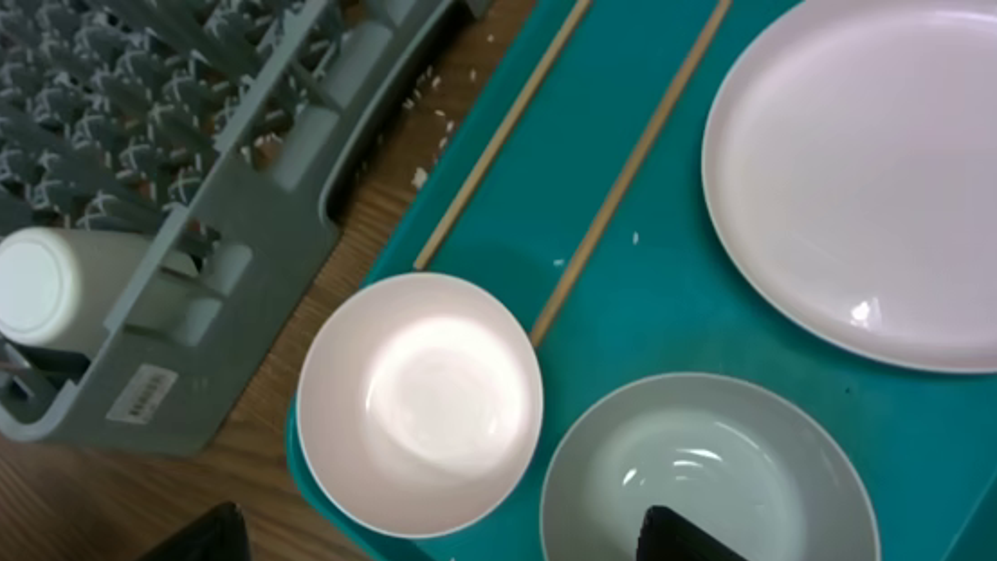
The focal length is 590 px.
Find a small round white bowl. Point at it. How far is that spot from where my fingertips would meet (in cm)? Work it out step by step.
Where the fingertips would meet: pixel (438, 537), depth ≈ 9.5 cm
Small round white bowl: pixel (419, 390), depth ≈ 30.0 cm
Forward = object depth − fingertip depth = 30.0 − 9.5 = 20.5 cm
Right of the fingertips ≈ -1.1 cm
Down from the fingertips ≈ 0.0 cm
Total distance = √(forward² + right² + down²) = √(20.5² + (-1.1)² + 0.0²) = 20.5 cm
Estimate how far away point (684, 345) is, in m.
0.280
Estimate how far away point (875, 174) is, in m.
0.264
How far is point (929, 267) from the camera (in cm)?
25.0
